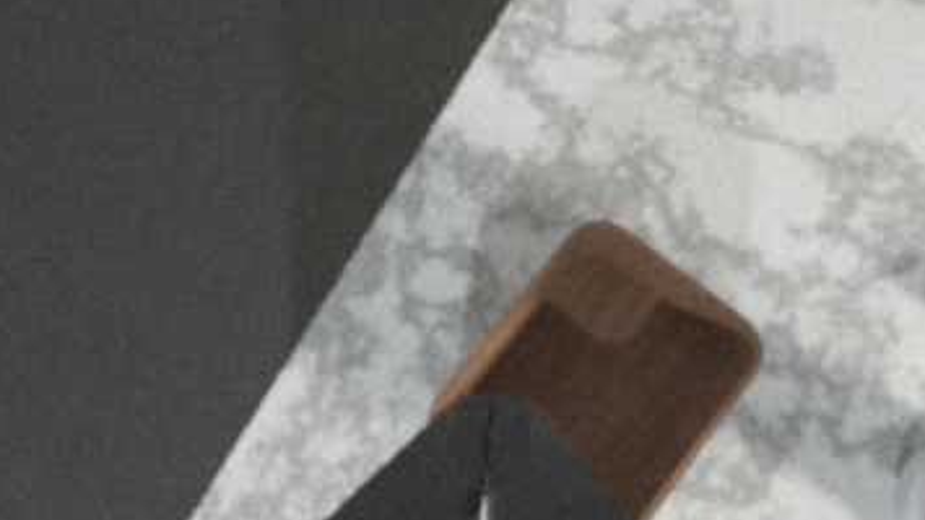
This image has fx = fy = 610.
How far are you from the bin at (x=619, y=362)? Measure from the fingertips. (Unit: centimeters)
30.8
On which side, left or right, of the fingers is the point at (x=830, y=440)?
right
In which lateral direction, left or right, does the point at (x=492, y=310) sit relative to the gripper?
left
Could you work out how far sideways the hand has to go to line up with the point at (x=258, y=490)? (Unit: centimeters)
left: 16.9
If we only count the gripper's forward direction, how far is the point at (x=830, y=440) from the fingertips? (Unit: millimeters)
255
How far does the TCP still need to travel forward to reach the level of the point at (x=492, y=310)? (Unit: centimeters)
30.2
